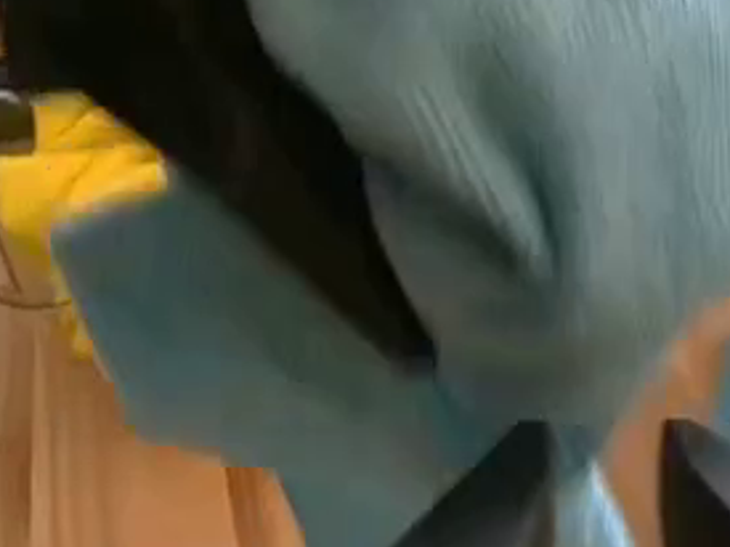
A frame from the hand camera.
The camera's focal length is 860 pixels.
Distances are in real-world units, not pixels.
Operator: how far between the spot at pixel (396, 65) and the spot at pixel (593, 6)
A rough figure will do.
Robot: ~0.02 m
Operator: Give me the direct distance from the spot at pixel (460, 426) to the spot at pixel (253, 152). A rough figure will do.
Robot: ~0.05 m
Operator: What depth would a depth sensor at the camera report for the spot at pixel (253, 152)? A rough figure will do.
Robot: ~0.12 m
